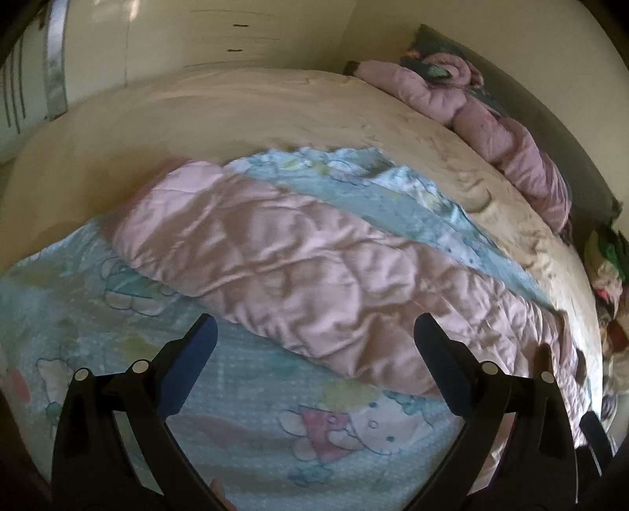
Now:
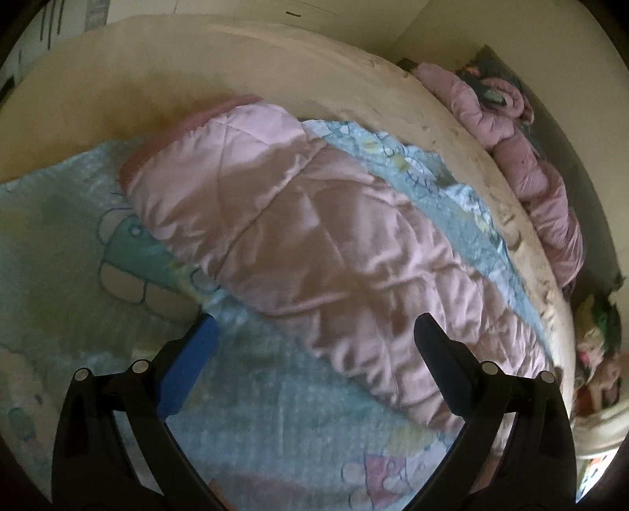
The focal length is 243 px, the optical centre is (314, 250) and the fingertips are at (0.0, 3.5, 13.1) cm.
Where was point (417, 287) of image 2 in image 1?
[312, 264]
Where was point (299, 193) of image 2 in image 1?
[212, 220]
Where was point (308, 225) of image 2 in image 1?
[216, 239]
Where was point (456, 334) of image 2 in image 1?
[373, 297]
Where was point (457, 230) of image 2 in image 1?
[390, 210]
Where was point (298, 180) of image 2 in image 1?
[212, 212]
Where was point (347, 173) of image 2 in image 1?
[251, 196]
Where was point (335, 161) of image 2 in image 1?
[243, 189]
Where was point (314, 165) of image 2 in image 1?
[226, 198]
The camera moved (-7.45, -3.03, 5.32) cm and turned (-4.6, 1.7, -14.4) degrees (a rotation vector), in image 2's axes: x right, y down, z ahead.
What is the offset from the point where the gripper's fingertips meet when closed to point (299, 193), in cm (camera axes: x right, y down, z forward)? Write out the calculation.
Match in image 1: (212, 220)
Lens distortion: too large to triangulate
Depth by eye ≈ 13.7 cm
Right of the camera = (x − centre x) × depth ÷ focal length = (299 − 314) × 13.7 ÷ 243 = -0.8 cm
Down from the camera = (y − centre y) × depth ÷ focal length = (193 − 250) × 13.7 ÷ 243 = -3.2 cm
From the fingertips = (right, down, depth) − fingertips = (-0.8, -3.2, 13.7) − (0.0, 3.5, 13.1) = (-0.8, -6.7, 0.6) cm
Is that point where the fingertips would close? no
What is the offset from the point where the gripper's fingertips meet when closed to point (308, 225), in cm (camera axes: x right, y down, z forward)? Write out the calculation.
Match in image 1: (216, 239)
Lens distortion: too large to triangulate
Depth by eye ≈ 12.7 cm
Right of the camera = (x − centre x) × depth ÷ focal length = (308 − 314) × 12.7 ÷ 243 = -0.3 cm
Down from the camera = (y − centre y) × depth ÷ focal length = (225 − 250) × 12.7 ÷ 243 = -1.3 cm
From the fingertips = (right, down, depth) − fingertips = (-0.3, -1.3, 12.7) − (0.0, 3.5, 13.1) = (-0.3, -4.8, -0.4) cm
Is that point where the fingertips would close? no
